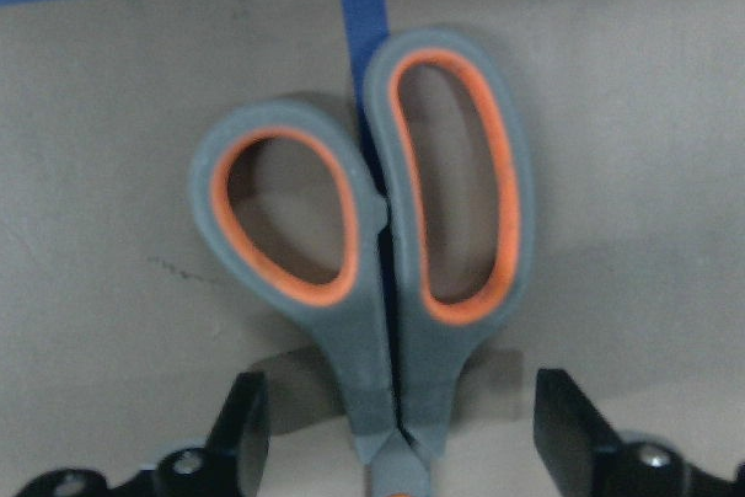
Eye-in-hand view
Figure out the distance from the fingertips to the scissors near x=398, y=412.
0.009 m
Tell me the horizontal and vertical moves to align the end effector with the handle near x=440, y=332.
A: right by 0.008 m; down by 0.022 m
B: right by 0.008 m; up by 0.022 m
B: right by 0.008 m; up by 0.022 m
